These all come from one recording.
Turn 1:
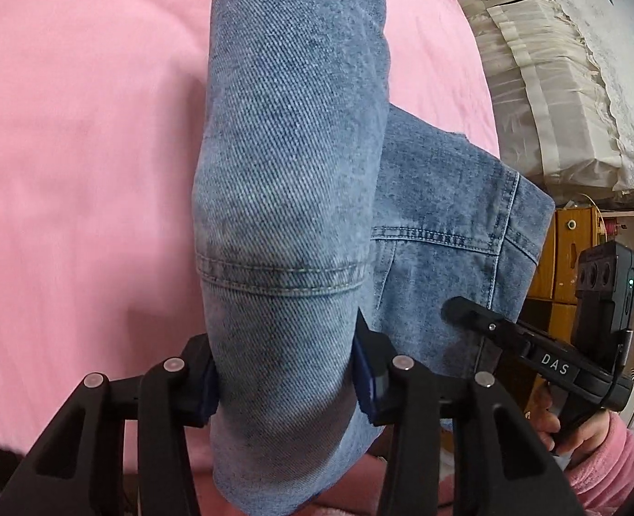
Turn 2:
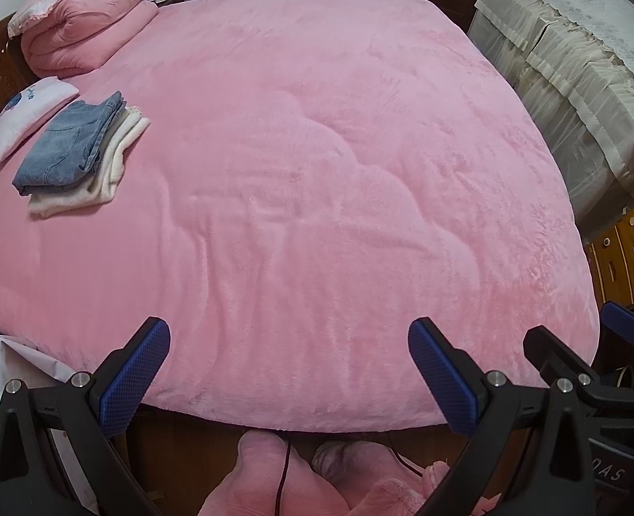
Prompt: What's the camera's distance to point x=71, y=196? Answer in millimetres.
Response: 366

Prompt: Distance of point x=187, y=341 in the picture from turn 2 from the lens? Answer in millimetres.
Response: 330

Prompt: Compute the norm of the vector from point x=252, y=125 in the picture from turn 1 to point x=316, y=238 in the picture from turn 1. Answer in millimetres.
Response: 36

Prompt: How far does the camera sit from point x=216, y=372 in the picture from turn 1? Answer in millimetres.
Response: 85

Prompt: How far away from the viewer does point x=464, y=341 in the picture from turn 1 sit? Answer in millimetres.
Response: 241

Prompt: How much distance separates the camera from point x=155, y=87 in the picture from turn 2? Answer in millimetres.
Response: 507

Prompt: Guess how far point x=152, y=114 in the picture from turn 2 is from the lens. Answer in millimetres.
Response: 470

